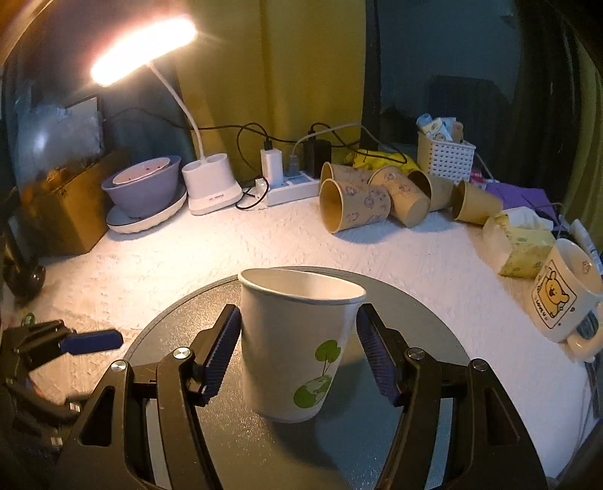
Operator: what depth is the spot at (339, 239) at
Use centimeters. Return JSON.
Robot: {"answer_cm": 30.4}
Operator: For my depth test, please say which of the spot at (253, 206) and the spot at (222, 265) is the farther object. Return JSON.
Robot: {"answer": "spot at (253, 206)"}
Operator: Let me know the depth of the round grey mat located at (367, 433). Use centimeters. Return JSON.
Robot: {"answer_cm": 11.5}
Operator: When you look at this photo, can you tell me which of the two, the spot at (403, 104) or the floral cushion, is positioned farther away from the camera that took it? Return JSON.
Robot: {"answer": null}
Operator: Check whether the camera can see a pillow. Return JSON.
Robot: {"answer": false}
